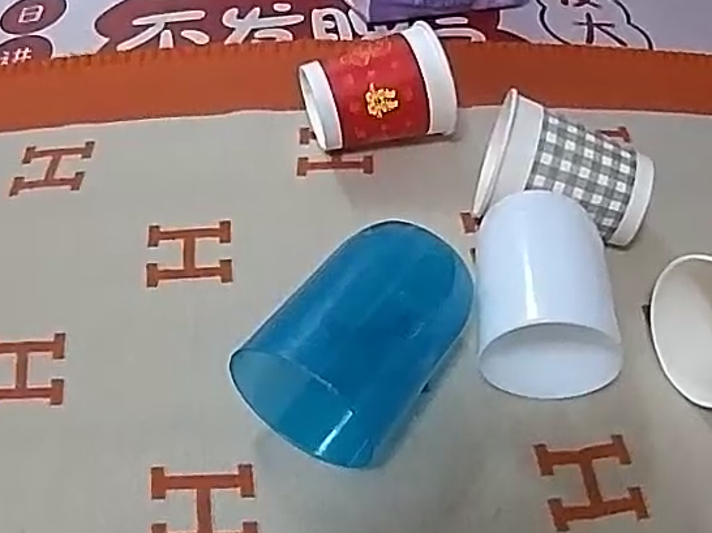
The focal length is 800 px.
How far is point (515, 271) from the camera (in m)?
0.359
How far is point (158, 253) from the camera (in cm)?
43.4
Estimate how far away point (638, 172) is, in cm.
39.6
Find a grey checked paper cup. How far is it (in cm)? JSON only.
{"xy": [536, 149], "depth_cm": 39.2}
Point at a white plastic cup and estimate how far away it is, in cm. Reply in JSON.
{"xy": [544, 291], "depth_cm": 34.5}
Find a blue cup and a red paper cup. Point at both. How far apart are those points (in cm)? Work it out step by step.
Blue cup: pixel (341, 366), depth ≈ 33.2 cm
Red paper cup: pixel (377, 90), depth ≈ 43.7 cm
Difference across the image ≈ 15.8 cm
Depth difference = 43.7 − 33.2 = 10.5 cm
Straight-line distance = √(difference across the image² + depth difference²) = √(15.8² + 10.5²) = 19.0 cm
